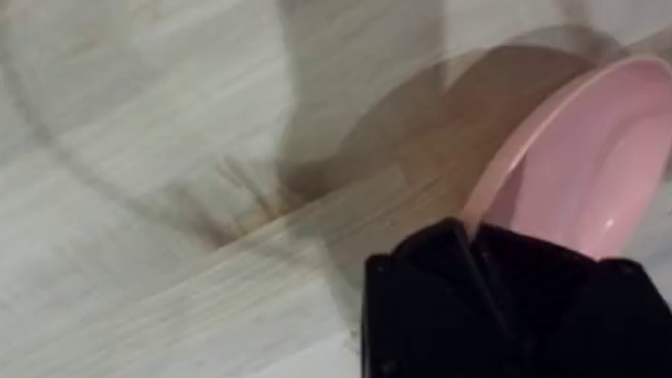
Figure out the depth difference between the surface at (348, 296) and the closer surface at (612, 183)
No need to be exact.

0.06 m behind.

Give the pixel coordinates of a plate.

(592, 155)

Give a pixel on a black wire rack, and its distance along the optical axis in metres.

The camera can't see the black wire rack from here.

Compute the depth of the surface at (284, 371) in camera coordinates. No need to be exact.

Close to 0.32 m.

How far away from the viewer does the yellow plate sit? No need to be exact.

I'd need a view that shows the yellow plate, and this one doesn't.

